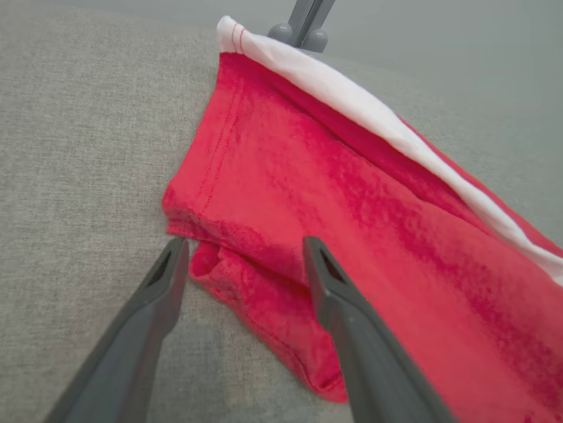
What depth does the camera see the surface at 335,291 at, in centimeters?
8.1 cm
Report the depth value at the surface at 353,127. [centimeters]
16.5 cm
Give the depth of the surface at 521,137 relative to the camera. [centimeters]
33.0 cm
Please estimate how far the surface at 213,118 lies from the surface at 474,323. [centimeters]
16.6 cm
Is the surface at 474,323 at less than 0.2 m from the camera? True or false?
true
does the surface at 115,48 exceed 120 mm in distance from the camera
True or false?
true
